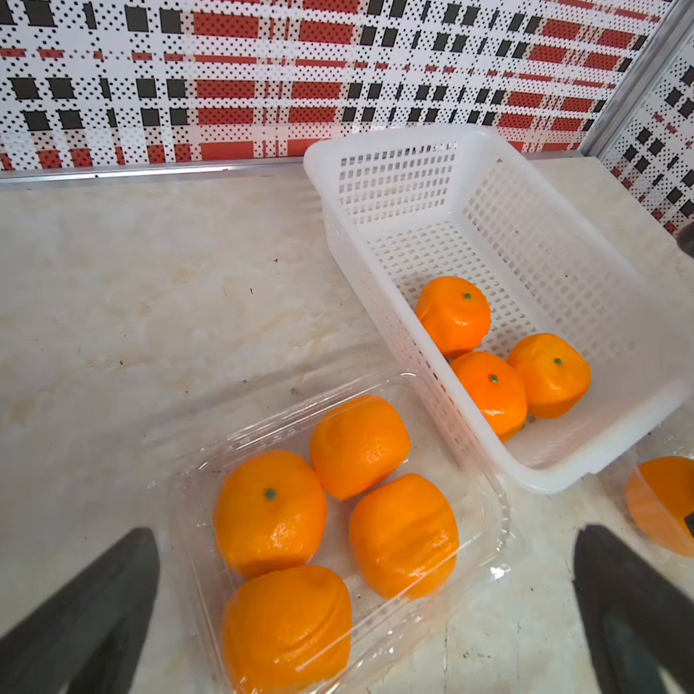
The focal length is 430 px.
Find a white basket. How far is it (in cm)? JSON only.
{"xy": [436, 200], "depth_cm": 55.2}
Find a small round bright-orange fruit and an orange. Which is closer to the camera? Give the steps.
Small round bright-orange fruit: pixel (360, 438), depth ≈ 29.7 cm
Orange: pixel (271, 510), depth ≈ 26.6 cm
Depths: 26.6 < 29.7
Answer: orange
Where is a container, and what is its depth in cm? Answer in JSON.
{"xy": [393, 623], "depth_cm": 29.8}
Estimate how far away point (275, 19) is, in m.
0.47
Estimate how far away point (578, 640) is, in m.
0.32
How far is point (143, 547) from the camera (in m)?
0.09
